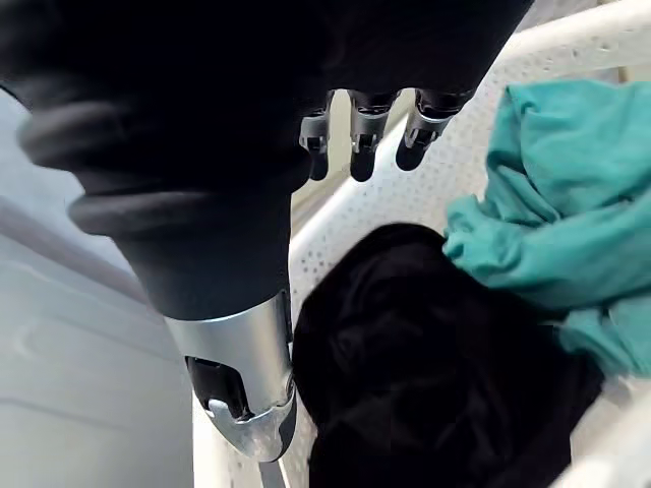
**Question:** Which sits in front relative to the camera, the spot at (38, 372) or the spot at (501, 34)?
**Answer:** spot at (501, 34)

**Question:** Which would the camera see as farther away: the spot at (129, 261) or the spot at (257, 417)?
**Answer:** spot at (257, 417)

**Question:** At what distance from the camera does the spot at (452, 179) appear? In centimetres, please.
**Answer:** 27.2

